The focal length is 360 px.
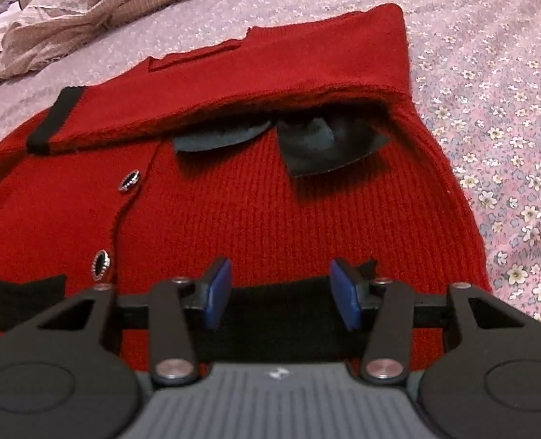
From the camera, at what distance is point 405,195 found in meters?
0.187

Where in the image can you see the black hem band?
(280,318)

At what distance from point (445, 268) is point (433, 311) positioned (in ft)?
0.252

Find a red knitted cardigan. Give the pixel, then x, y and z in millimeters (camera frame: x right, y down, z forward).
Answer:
(275, 214), at (3, -3, 207)

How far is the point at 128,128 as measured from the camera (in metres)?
0.295

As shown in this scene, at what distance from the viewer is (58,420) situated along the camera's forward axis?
0.042 m

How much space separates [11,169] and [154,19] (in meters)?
0.422

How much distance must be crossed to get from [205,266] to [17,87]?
0.764 metres

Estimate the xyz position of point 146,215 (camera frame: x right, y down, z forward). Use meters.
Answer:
(-0.084, -0.002, 0.234)

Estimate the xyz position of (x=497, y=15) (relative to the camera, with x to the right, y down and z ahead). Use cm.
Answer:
(25.5, -22.1, 29.2)

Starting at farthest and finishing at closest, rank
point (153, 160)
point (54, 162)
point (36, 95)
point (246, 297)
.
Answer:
1. point (36, 95)
2. point (54, 162)
3. point (153, 160)
4. point (246, 297)

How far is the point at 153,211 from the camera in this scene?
235 mm

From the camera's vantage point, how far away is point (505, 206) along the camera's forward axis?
0.174m

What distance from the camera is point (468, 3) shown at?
1.068 ft

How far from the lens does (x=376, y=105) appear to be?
0.752 ft

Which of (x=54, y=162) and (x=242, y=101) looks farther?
(x=54, y=162)

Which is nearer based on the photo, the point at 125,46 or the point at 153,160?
the point at 153,160

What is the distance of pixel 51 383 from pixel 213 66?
0.346 meters

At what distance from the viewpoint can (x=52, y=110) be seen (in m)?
0.364
